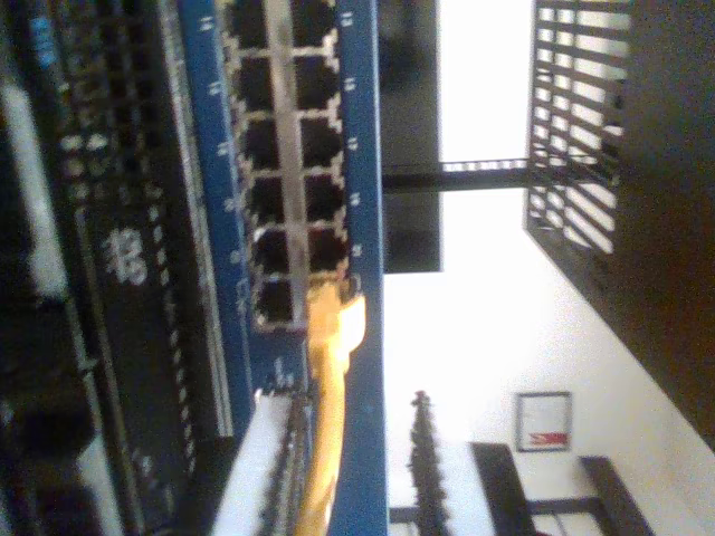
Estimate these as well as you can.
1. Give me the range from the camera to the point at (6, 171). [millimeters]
149mm
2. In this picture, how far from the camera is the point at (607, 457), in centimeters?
333cm
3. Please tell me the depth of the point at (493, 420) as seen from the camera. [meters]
3.32m
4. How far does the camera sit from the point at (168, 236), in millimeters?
161mm
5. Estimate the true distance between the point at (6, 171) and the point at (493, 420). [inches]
131in
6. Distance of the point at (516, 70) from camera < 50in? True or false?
False
